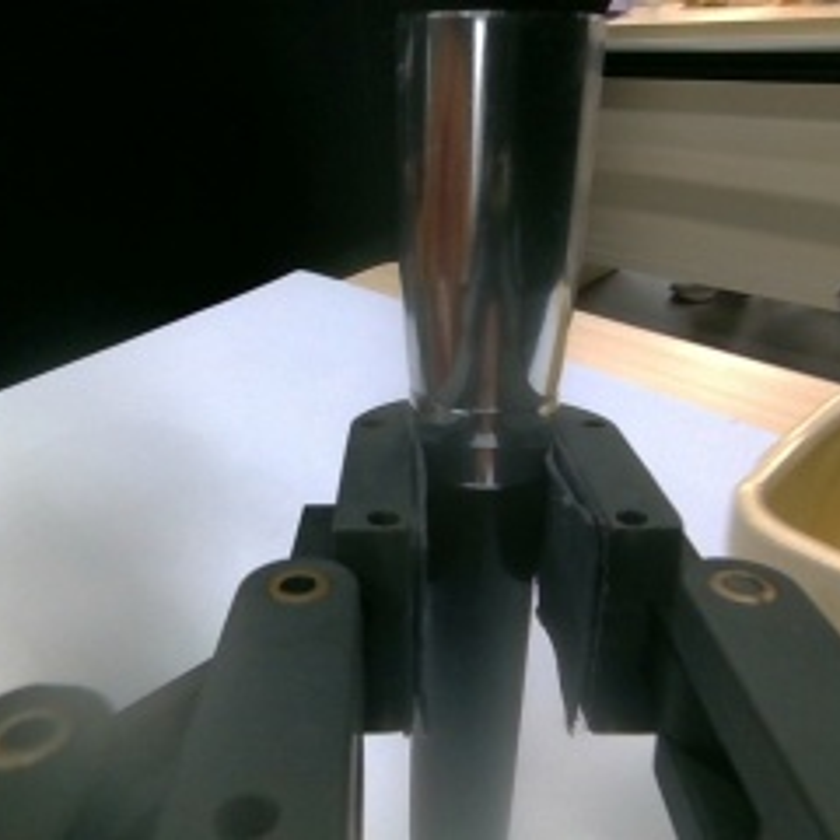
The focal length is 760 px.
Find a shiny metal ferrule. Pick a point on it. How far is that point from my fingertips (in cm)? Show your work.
Where the fingertips would meet: pixel (472, 463), depth ~ 11.2 cm
Shiny metal ferrule: pixel (498, 68), depth ~ 6.7 cm
Forward = object depth - fingertip depth = 6.7 - 11.2 = -4.5 cm
Right of the fingertips ~ -0.1 cm
Down from the fingertips ~ -3.7 cm
Straight-line distance = sqrt(forward**2 + right**2 + down**2) = sqrt((-4.5)**2 + (-0.1)**2 + (-3.7)**2) = 5.8 cm
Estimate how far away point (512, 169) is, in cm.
7.0
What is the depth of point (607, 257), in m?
1.70
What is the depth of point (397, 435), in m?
0.08
